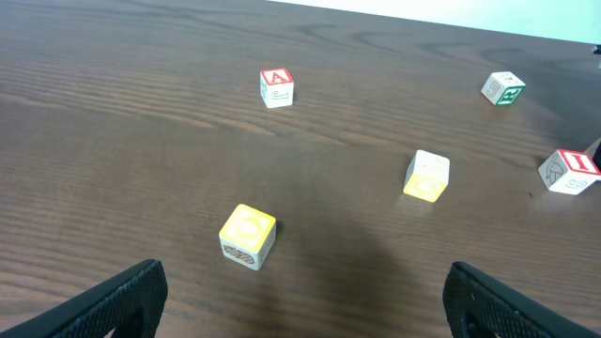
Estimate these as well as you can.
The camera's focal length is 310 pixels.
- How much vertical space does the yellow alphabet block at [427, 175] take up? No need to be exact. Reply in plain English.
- It stands 3cm high.
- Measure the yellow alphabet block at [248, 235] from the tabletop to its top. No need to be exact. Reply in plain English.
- I'd say 3cm.
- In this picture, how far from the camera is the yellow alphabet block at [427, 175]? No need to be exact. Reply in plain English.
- I'd say 26cm.
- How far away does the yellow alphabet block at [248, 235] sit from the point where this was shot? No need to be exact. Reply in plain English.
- About 20cm.
